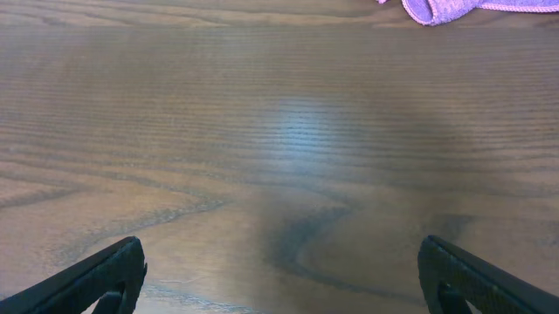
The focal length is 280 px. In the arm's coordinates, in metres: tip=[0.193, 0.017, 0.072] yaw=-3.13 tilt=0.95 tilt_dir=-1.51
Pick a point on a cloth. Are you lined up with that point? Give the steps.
Cloth: at (431, 12)
Spot straight below the gripper: (286, 284)
Gap right in the picture: about 0.137 m
Gap up in the picture: about 0.227 m
Picture right, in the arm's axes = (cos(yaw), sin(yaw)) = (cos(-3.13), sin(-3.13)) = (-1.000, -0.012)
Picture up, in the arm's axes = (-sin(yaw), cos(yaw)) = (0.012, -1.000)
Move = gap right * picture right + gap up * picture up = 0.137 * (-1.000, -0.012) + 0.227 * (0.012, -1.000) = (-0.134, -0.229) m
New position = tip + move = (0.193, 0.017) + (-0.134, -0.229) = (0.059, -0.212) m
Distance to move = sqrt((-0.134)^2 + (-0.229)^2) = 0.265 m
Lined up (within 0.02 m)? 0.265 >= 0.02, so no
